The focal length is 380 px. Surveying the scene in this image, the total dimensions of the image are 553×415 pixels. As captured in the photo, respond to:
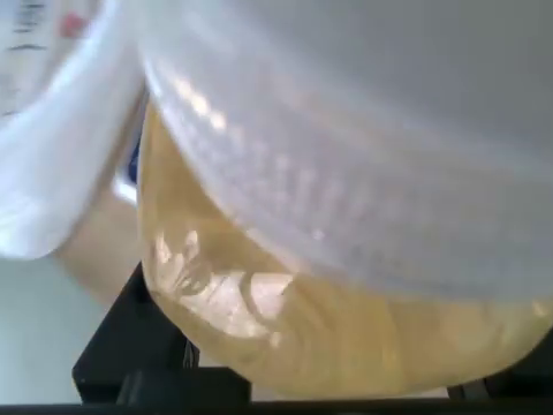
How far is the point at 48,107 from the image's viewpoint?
268 millimetres

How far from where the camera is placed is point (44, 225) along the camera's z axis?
0.326 metres

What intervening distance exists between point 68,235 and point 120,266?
7.5 centimetres

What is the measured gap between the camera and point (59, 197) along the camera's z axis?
32.1 centimetres

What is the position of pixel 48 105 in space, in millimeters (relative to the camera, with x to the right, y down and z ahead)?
(-162, -73, 267)

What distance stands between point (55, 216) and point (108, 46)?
0.505 feet

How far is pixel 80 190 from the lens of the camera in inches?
13.30

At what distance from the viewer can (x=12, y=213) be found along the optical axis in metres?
0.296

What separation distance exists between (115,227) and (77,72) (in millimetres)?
128

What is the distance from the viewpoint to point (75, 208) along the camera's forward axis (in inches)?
13.54

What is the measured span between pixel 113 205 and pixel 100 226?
0.84 inches

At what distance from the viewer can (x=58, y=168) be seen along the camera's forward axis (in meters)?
0.304

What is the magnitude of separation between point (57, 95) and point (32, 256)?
0.161 meters

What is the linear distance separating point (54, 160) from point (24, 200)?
39mm

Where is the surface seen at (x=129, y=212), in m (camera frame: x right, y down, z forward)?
(-0.126, 0.004, 0.325)

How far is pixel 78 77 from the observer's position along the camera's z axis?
27.2cm

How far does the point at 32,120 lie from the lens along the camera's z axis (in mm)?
264

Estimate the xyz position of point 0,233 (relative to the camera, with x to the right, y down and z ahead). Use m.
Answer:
(-0.221, 0.021, 0.300)
